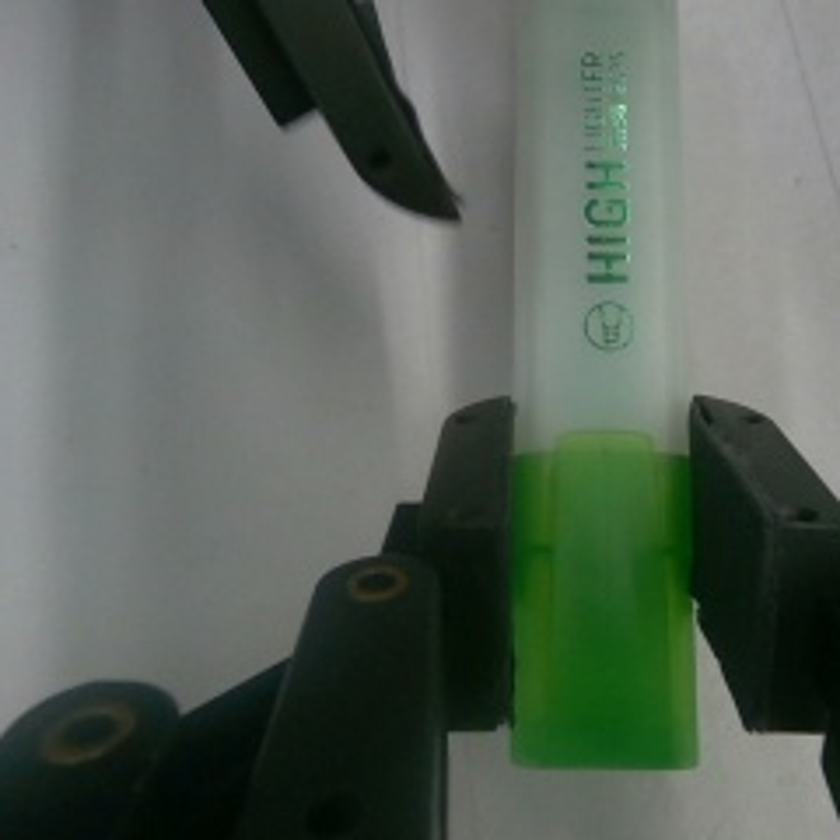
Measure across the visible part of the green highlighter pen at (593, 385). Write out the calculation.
True size ≈ 1.9 cm
Opposite edges: (516, 385), (684, 385)
Size in pixels = 684 − 516 = 168 px
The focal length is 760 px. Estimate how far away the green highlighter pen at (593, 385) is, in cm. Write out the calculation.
Depth = focal length × true size ÷ size in pixels = 760 × 1.9 ÷ 168 = 8.6 cm
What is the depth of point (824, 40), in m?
0.18
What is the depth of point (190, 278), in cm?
15.7
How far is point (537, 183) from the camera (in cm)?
9.2
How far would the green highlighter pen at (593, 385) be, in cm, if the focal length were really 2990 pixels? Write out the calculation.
Depth = focal length × true size ÷ size in pixels = 2990 × 1.9 ÷ 168 = 33.8 cm
